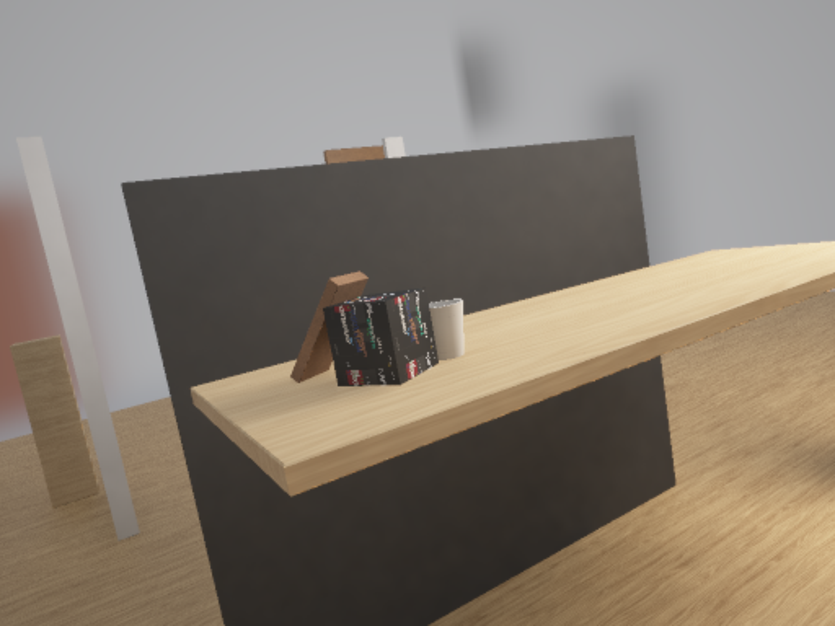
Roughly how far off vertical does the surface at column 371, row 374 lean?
Approx. 0°

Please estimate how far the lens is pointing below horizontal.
Approx. 7°

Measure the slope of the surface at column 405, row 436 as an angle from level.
Approx. 90°

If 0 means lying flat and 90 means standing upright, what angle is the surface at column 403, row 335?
Approx. 90°

